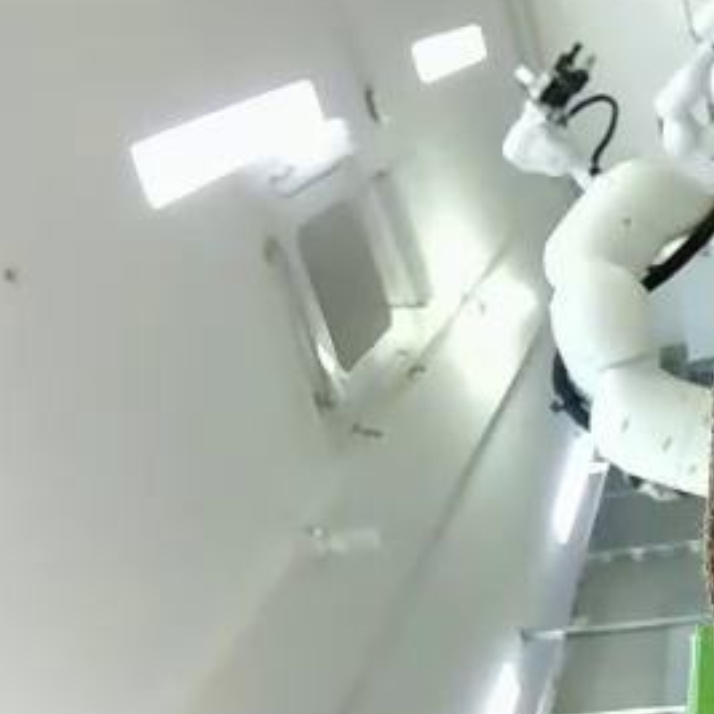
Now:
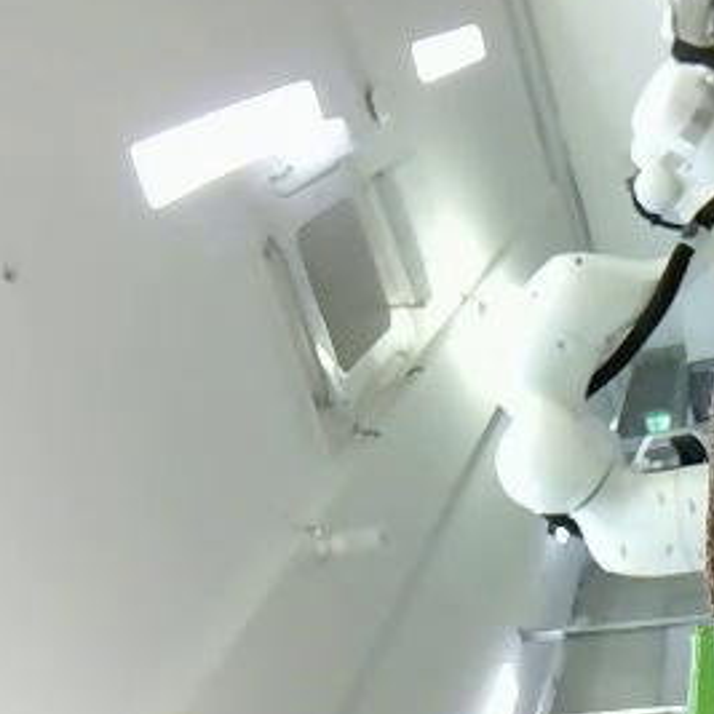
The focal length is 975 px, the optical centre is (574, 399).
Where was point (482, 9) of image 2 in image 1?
[484, 9]
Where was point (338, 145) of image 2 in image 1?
[339, 146]
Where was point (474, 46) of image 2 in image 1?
[475, 47]
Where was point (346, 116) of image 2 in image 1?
[347, 116]
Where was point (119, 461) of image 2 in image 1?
[119, 462]
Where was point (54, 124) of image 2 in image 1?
[55, 125]
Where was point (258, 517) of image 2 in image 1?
[258, 518]
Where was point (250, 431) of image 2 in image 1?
[250, 432]
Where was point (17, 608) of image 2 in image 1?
[17, 609]
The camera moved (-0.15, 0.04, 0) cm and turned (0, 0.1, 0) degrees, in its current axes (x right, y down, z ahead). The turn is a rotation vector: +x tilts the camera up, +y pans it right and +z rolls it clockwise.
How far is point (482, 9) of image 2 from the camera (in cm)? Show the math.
Match in image 1: (484, 9)
Lens distortion: too large to triangulate
Depth by eye ≈ 522.0 cm
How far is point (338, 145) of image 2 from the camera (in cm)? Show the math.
Match in image 1: (339, 146)
Lens distortion: too large to triangulate
Depth by eye ≈ 336.3 cm
